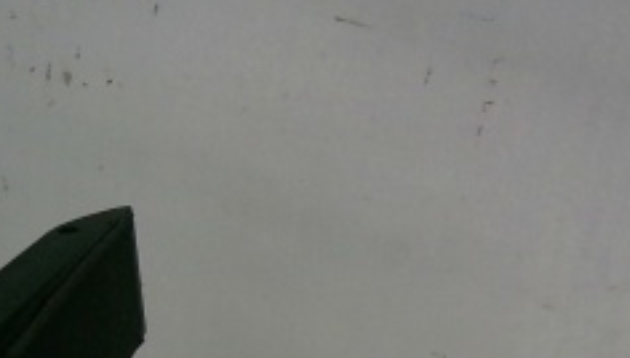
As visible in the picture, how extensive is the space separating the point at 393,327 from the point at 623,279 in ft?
0.336

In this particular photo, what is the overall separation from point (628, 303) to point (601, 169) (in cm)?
6.0

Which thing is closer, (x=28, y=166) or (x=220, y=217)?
(x=220, y=217)

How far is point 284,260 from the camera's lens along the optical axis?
0.275m

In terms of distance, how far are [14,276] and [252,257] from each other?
20.5cm

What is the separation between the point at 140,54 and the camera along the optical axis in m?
0.275

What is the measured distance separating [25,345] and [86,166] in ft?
0.791

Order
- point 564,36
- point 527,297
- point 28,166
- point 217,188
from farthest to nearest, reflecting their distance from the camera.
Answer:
1. point 28,166
2. point 217,188
3. point 527,297
4. point 564,36

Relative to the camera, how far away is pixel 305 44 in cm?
25.6

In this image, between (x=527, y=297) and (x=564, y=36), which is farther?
(x=527, y=297)

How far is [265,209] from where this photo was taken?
273 mm

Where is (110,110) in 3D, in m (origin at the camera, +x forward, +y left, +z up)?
(0.283, 0.098, 0.033)

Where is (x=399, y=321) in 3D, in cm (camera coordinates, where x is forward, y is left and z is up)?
(26.7, -3.9, -6.7)

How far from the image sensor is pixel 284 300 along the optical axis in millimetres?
279

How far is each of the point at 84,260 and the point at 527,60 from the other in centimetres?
20.4

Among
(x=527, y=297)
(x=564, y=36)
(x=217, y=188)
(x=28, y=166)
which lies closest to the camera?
(x=564, y=36)

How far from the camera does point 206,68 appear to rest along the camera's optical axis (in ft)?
0.881

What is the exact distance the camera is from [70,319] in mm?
75

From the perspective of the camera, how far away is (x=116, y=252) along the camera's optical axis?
89 millimetres

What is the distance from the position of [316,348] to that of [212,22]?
6.29 inches

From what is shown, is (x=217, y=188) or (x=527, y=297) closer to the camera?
(x=527, y=297)

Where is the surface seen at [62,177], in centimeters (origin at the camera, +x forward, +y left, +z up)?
(29.6, 12.6, 0.1)

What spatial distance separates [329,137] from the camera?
260 millimetres
